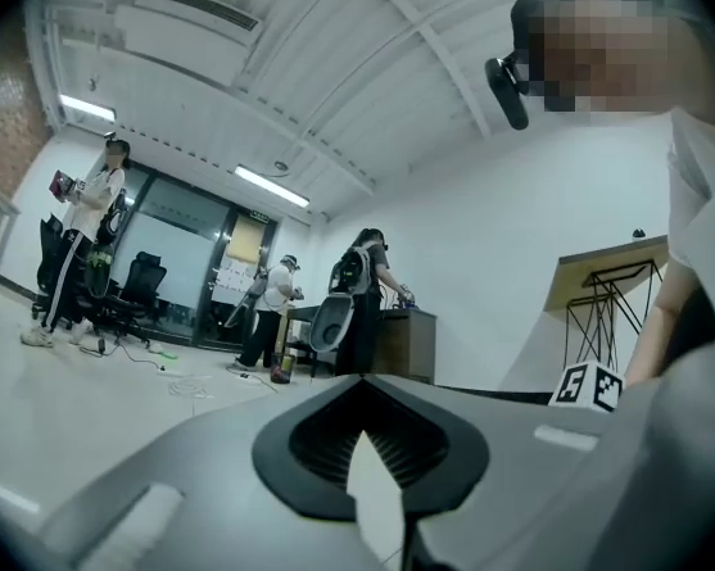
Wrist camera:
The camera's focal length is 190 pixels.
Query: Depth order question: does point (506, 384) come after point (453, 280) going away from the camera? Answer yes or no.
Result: No
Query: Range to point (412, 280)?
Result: 1.98 m
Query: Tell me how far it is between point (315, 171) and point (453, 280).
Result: 2.51 m
